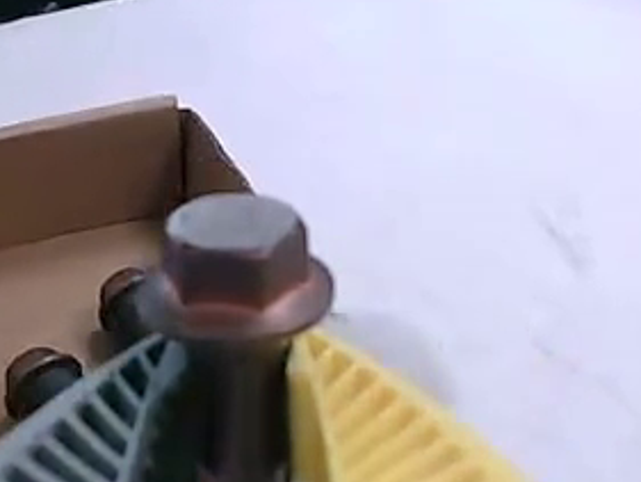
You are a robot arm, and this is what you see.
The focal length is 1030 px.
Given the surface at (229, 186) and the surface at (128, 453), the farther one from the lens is the surface at (229, 186).
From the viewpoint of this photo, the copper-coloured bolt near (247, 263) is 4.3 inches away.
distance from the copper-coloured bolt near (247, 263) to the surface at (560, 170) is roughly 10.9 inches
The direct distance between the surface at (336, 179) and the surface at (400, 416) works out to 10.3 inches.
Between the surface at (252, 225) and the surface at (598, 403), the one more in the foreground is the surface at (252, 225).
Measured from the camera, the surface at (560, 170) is 14.5 inches away.
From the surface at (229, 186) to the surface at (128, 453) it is 7.7 inches.
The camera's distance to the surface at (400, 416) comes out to 4.0 inches.
